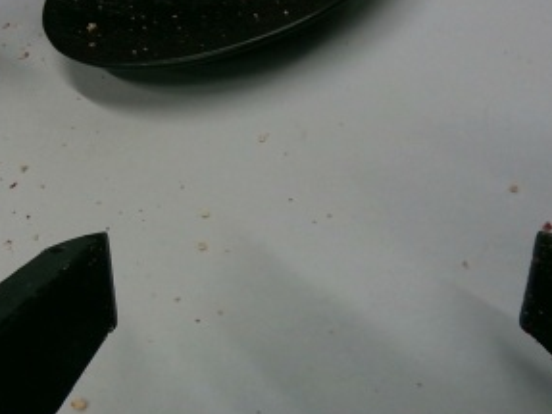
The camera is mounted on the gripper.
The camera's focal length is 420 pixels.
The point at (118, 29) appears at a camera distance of 221 mm.
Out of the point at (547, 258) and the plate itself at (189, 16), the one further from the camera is the plate itself at (189, 16).
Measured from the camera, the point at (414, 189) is 139 mm away.
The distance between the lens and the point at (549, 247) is 72 mm.
